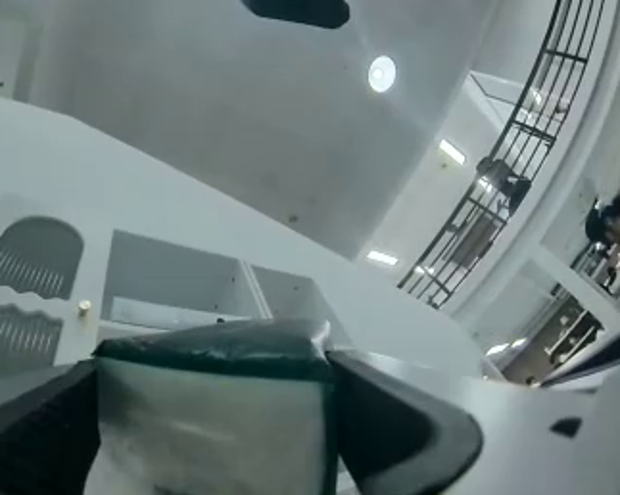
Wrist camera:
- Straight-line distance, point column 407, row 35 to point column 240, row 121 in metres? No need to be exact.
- The Euclidean distance from point column 407, row 35 to point column 240, row 121 measures 2.7 m.
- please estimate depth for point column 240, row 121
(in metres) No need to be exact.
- Judging by eye, point column 240, row 121 is 3.5 m from the camera.
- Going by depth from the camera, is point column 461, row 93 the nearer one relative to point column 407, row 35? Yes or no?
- no
